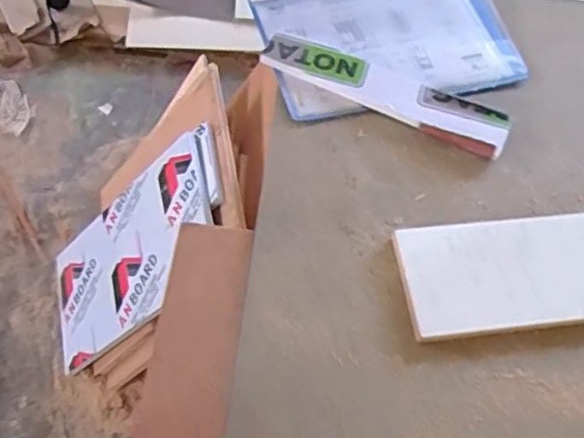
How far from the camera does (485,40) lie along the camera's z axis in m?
0.90

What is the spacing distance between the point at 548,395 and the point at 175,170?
82.9cm

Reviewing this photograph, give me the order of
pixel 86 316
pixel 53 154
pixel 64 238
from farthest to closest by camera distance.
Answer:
pixel 53 154 > pixel 64 238 > pixel 86 316

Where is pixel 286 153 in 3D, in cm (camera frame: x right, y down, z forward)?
(-0.6, -8.2, 78.8)

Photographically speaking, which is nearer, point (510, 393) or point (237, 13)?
point (510, 393)

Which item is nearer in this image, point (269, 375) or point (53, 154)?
point (269, 375)

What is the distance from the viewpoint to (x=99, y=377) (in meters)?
1.37

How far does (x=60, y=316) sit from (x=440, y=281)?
1043 mm

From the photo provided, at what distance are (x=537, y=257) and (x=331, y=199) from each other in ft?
0.83

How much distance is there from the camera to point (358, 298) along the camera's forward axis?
0.70m

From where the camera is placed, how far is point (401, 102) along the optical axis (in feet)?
2.71

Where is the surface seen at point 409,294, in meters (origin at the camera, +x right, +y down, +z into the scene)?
(0.132, 0.085, 0.700)

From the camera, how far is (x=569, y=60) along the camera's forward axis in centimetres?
88.6

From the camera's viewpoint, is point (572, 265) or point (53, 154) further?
point (53, 154)

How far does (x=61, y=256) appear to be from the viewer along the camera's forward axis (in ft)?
4.99

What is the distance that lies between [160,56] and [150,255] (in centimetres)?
82.0

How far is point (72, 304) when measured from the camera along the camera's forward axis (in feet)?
4.69

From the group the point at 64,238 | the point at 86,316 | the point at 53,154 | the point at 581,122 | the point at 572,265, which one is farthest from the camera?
the point at 53,154

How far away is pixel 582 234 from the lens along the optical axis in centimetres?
74.8

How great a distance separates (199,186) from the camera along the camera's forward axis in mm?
1213

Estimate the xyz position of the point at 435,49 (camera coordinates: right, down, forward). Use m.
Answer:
(0.204, -0.241, 0.889)

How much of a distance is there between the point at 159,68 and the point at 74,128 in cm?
31.0

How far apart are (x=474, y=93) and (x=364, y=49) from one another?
166mm
